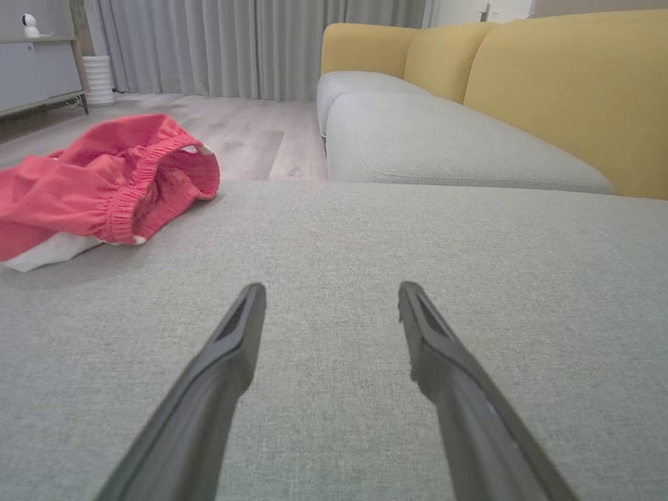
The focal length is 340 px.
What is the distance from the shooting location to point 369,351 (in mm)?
206

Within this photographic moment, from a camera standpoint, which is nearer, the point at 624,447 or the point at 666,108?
the point at 624,447

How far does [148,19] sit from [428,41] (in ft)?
8.72

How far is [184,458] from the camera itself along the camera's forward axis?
5.5 cm

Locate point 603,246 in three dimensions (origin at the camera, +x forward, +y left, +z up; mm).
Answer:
(325, -261, 4)

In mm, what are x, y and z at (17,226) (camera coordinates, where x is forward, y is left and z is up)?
(245, 237, 18)

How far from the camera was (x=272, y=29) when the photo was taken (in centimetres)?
323.7

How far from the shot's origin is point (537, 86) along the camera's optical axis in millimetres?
1047

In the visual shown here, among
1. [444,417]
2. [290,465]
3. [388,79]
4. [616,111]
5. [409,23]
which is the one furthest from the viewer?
[409,23]

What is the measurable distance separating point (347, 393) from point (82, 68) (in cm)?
314.9

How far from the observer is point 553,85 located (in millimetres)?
974

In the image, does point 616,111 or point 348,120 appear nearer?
point 616,111

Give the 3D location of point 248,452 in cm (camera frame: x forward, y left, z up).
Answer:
(15.8, 4.1, -9.8)

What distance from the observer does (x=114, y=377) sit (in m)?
0.18

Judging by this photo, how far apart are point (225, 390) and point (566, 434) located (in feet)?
0.62

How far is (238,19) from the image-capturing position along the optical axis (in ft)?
10.43

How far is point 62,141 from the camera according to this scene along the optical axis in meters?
1.84

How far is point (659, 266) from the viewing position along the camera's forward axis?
0.30 metres

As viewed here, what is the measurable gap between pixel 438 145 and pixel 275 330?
2.093 ft

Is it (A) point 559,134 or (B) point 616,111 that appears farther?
(A) point 559,134

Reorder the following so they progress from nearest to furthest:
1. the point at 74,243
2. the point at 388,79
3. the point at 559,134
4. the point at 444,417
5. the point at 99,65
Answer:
the point at 444,417 < the point at 74,243 < the point at 559,134 < the point at 388,79 < the point at 99,65

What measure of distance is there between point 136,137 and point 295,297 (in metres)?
0.25

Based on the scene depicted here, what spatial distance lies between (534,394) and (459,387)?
0.16 m
